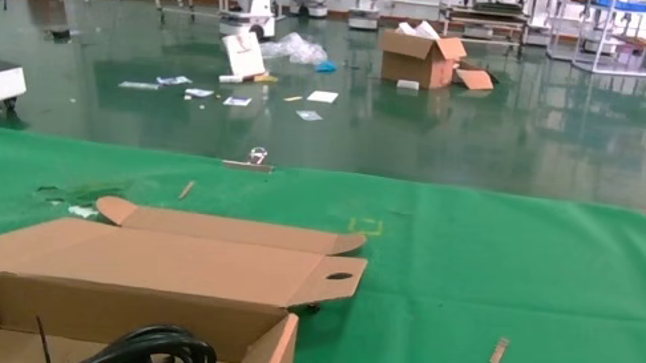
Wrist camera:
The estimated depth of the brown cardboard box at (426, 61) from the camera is 161.7 inches.
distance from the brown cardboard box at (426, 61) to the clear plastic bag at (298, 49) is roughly 51.3 inches
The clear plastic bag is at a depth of 186.1 inches.
